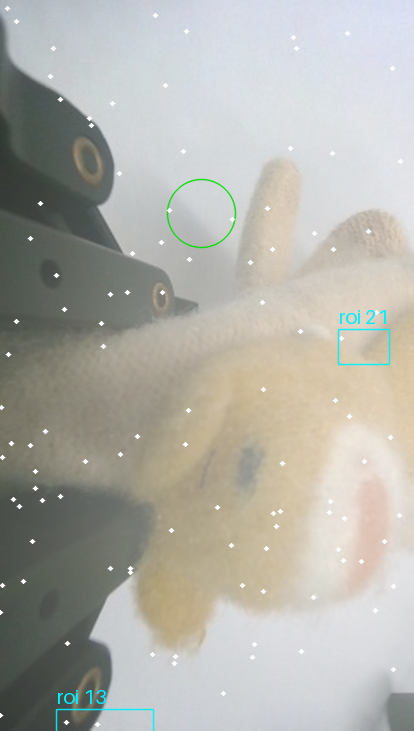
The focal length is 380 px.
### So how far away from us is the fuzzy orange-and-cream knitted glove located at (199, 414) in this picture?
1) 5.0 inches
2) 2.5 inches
2

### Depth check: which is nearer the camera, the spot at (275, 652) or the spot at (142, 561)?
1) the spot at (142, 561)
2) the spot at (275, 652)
1

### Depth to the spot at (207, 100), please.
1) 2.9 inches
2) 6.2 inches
2

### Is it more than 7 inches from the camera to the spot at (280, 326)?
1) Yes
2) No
2

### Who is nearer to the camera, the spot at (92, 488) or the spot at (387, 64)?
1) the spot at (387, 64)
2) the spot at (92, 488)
2

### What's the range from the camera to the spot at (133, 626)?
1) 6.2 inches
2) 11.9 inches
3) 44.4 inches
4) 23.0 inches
1

